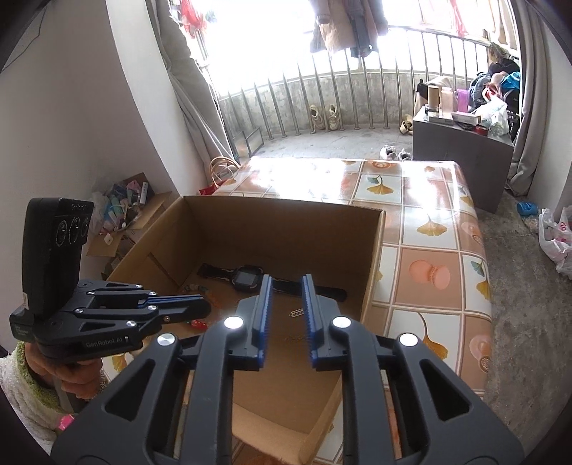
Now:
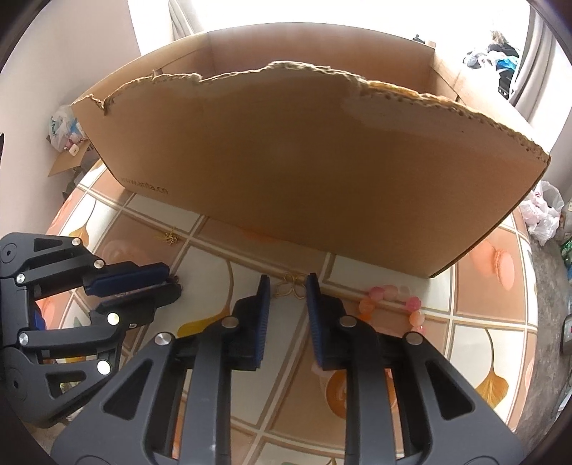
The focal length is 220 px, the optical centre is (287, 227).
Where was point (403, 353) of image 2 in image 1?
on the gripper
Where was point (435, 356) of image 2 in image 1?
on the gripper
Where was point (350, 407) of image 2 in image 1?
on the gripper
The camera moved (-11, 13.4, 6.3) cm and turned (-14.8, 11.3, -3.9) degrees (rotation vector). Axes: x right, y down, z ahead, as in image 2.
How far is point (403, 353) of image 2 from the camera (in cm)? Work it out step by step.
Match in image 1: it moves with the camera, so can't triangulate
Estimated depth ≈ 6.2 cm
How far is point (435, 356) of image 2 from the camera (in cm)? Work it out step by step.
Match in image 1: it moves with the camera, so can't triangulate
Estimated depth ≈ 5.4 cm
